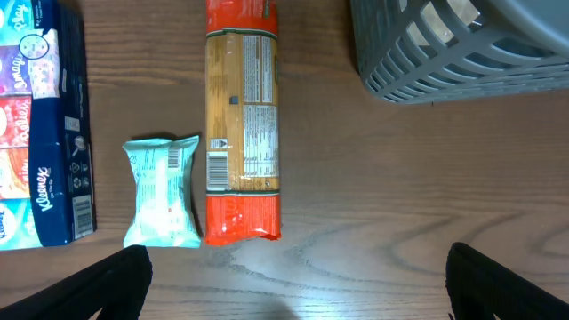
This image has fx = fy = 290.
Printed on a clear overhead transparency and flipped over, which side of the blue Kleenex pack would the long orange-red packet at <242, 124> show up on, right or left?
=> left
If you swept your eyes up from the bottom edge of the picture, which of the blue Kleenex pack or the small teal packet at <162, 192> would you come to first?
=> the small teal packet
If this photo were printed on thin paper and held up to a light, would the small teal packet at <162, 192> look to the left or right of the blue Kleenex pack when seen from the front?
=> right
